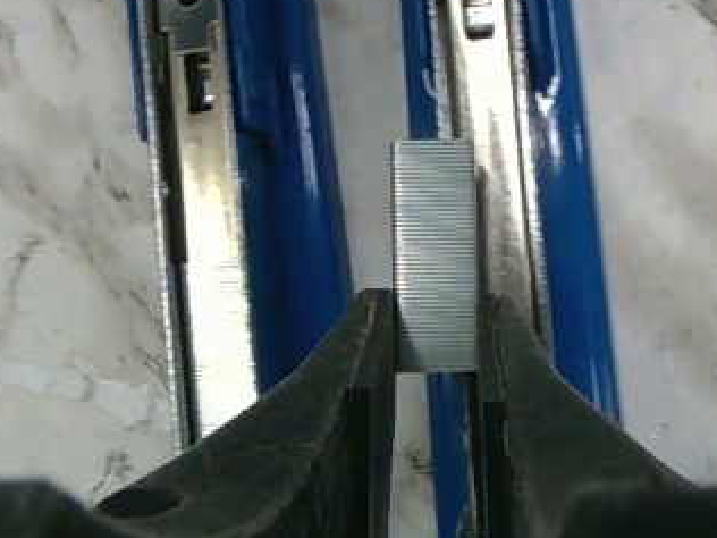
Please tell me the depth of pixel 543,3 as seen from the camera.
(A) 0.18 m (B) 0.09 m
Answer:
A
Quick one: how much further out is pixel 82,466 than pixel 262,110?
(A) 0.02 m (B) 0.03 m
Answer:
B
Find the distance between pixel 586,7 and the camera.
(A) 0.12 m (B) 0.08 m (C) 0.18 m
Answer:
C
